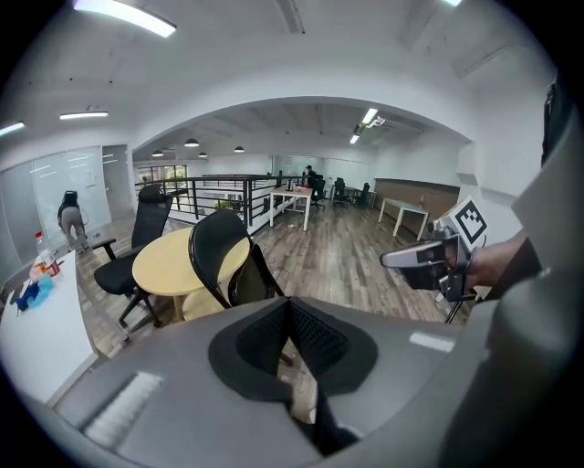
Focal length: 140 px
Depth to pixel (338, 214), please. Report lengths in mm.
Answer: 4181 mm.
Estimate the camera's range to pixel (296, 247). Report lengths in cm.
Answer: 212.9 cm.
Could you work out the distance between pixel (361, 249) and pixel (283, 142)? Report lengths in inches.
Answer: 231.3 in.
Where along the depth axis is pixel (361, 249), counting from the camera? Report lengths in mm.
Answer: 2140 mm.
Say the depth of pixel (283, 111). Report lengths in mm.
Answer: 4165 mm.
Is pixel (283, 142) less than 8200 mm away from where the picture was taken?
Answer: Yes.
